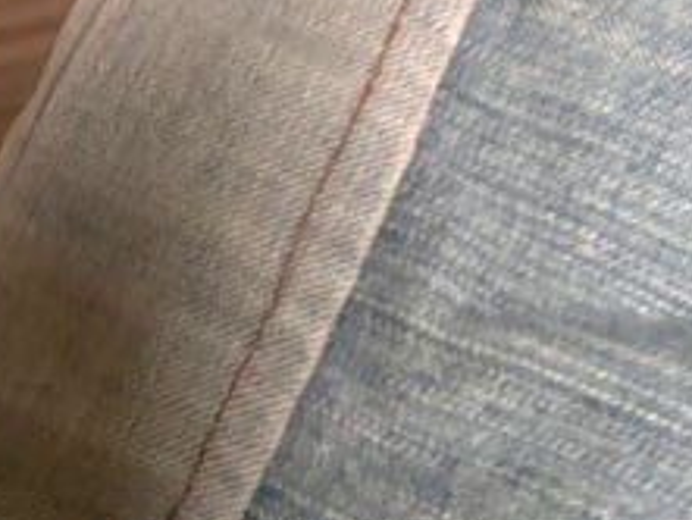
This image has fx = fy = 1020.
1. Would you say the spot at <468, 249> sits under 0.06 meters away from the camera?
no
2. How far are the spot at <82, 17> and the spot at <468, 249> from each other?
around 0.048 meters
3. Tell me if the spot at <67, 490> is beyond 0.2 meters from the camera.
no
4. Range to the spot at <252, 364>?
around 0.104 meters
